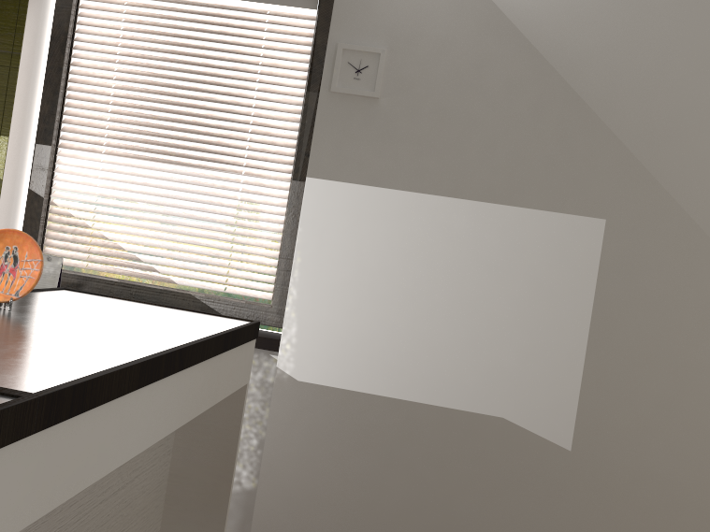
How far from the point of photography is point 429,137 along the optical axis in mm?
3050

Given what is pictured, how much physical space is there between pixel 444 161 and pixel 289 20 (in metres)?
12.3

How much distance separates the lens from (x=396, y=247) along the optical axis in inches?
121

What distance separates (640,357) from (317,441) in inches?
47.5

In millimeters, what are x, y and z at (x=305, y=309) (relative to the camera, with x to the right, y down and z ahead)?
(-186, 165, 3097)

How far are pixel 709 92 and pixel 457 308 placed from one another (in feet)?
3.80

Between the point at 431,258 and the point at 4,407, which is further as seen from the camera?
the point at 431,258

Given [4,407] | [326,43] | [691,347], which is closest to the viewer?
[4,407]

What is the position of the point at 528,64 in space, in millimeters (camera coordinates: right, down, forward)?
(623, -724, 3016)

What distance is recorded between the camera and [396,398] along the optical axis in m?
3.07

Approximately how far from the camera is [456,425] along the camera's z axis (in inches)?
120

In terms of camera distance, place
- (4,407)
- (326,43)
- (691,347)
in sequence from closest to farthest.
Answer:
(4,407)
(691,347)
(326,43)

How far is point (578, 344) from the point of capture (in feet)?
9.85

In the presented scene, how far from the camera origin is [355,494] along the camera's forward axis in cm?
308

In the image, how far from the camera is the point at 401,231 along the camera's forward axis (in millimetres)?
3061

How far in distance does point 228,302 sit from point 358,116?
0.94 meters

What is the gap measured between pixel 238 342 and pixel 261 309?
1065 millimetres

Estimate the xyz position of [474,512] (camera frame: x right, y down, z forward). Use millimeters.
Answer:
(438, 904, 3042)

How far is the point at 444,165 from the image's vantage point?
3.05 meters

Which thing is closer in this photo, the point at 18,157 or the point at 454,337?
the point at 454,337

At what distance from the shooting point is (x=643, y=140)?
2.98 meters

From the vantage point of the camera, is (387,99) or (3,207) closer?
(387,99)

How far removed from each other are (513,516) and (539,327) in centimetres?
69
